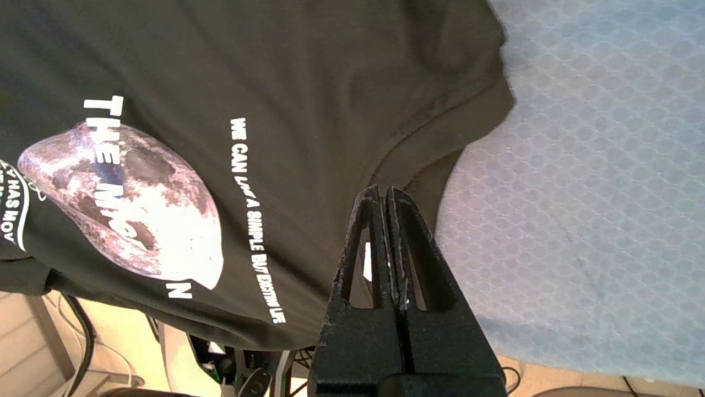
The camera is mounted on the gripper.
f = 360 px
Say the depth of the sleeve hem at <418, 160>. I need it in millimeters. Roughly 173mm.
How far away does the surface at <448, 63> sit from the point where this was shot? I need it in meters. Maybe 0.147m.
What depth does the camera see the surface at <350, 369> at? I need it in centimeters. It's about 7.1cm away.
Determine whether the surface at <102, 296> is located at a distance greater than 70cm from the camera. no
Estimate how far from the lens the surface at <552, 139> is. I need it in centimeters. About 16.6cm from the camera.
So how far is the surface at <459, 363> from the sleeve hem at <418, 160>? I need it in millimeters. Around 114mm.
